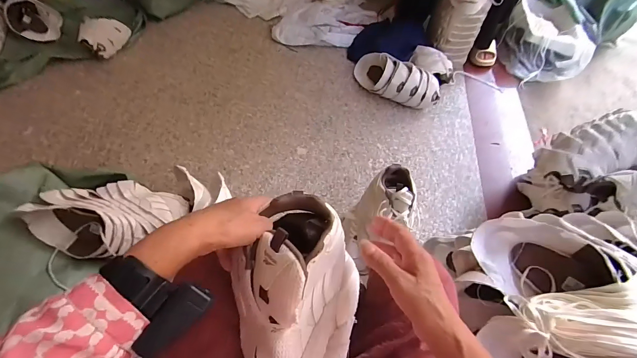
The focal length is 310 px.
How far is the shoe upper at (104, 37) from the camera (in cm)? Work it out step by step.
Opposite edges: (84, 17), (124, 45)
Real size: about 21.4 cm
Apparent size = sqrt((124 - 84)^2 + (45 - 17)^2) = 49 px
Depth = focal length * real size / apparent size = 310 * 21.4 / 49 = 135.4 cm
